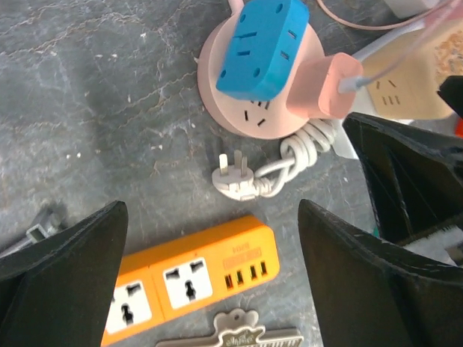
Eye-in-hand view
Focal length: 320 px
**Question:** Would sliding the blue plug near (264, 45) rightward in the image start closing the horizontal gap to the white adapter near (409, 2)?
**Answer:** yes

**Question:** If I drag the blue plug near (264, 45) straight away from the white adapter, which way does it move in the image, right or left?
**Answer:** left

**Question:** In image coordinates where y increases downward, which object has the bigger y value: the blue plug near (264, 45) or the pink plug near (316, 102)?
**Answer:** the pink plug

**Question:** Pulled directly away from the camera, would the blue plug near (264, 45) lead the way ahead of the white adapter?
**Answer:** no

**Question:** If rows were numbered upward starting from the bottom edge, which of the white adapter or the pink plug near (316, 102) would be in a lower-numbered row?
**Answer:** the pink plug

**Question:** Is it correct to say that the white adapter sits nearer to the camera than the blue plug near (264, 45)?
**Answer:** no

